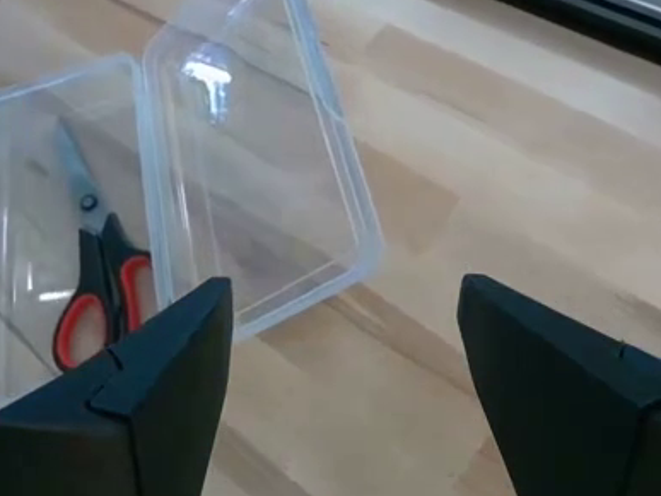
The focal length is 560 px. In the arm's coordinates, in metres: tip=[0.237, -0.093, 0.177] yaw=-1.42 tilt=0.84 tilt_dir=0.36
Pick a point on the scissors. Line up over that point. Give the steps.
Scissors: pixel (113, 259)
Where the gripper would land: (412, 419)
Gap right in the image ≈ -0.169 m
Gap up in the image ≈ 0.092 m
Image right, in the arm's axes = (cos(yaw), sin(yaw)) = (cos(-1.42), sin(-1.42)) = (0.150, -0.989)
Image up, in the arm's axes = (-sin(yaw), cos(yaw)) = (0.989, 0.150)
Move = gap right × image right + gap up × image up = -0.169 × (0.150, -0.989) + 0.092 × (0.989, 0.150) = (0.066, 0.181) m
Goal = tip + move = (0.237, -0.093) + (0.066, 0.181) = (0.303, 0.088) m
Length of the move = √(0.066² + 0.181²) = 0.193 m
Already lined up (within 0.02 m)? 0.193 ≥ 0.02, so no
